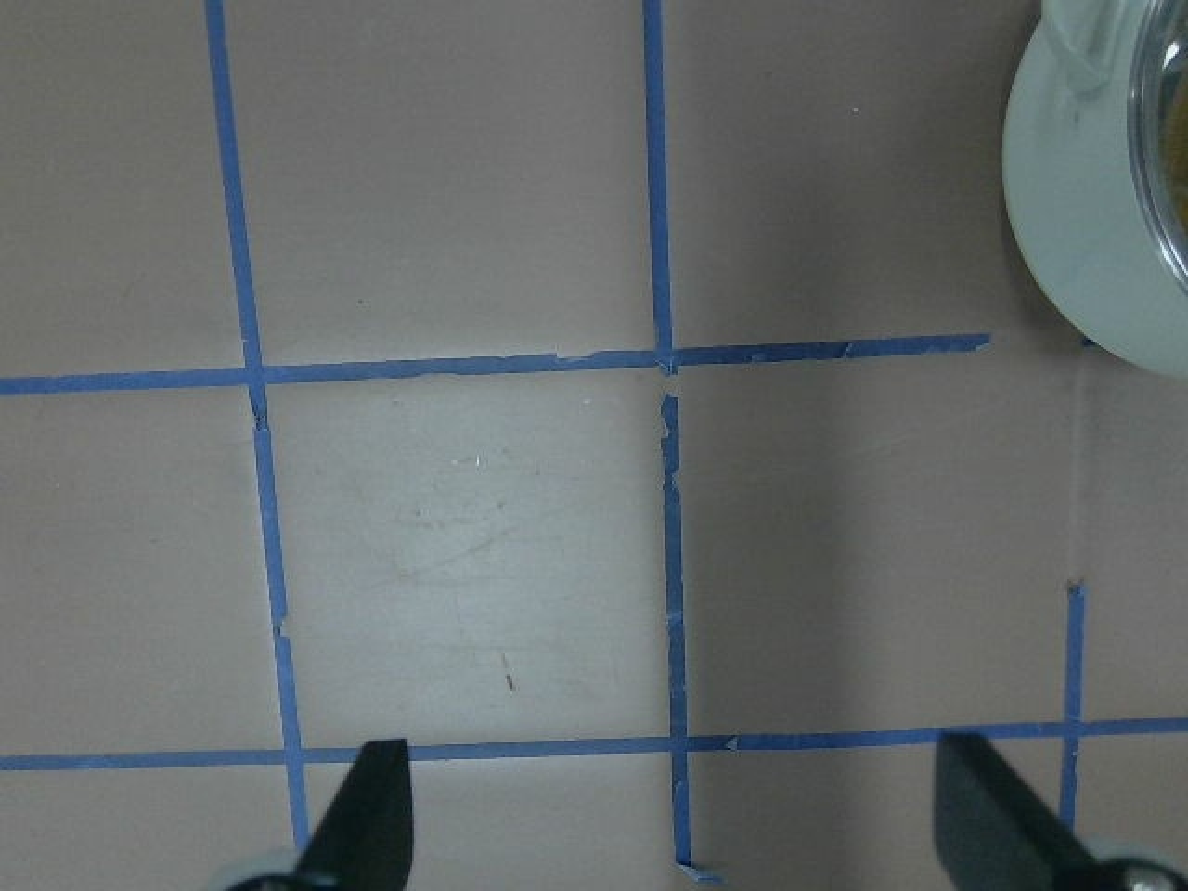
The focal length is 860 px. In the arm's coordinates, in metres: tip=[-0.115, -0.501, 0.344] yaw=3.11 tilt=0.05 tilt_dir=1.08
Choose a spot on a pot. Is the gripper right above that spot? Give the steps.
Pot: pixel (1077, 206)
Spot straight below the gripper: (633, 456)
Offset right in the image ≈ 0.205 m
Offset up in the image ≈ 0.132 m
Image right, in the arm's axes = (cos(yaw), sin(yaw)) = (cos(3.11), sin(3.11)) = (-1.000, 0.032)
Image up, in the arm's axes = (-sin(yaw), cos(yaw)) = (-0.032, -1.000)
Move = offset right × image right + offset up × image up = 0.205 × (-1.000, 0.032) + 0.132 × (-0.032, -1.000) = (-0.209, -0.125) m
Target = tip + move = (-0.115, -0.501) + (-0.209, -0.125) = (-0.324, -0.626) m
Length of the move = √((-0.209)² + (-0.125)²) = 0.244 m
Lined up (within 0.02 m)? 0.244 ≥ 0.02, so no
